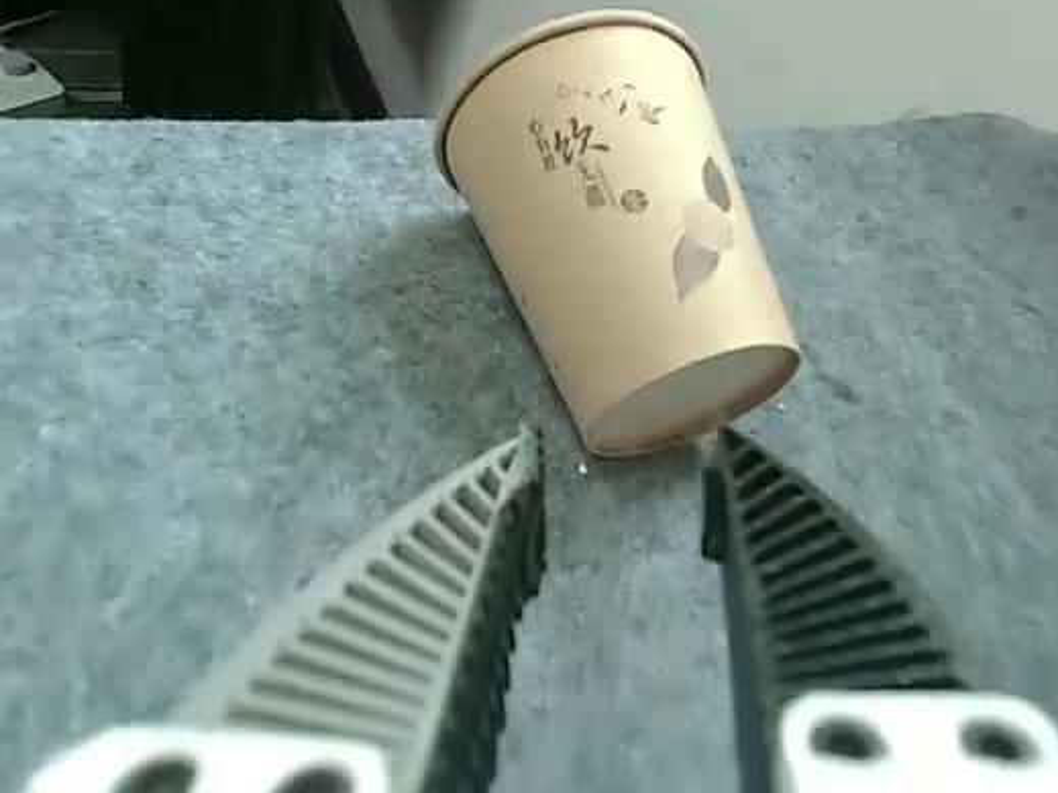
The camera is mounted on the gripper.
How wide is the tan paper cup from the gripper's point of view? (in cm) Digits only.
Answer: 5.6
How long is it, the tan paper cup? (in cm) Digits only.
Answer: 9.5
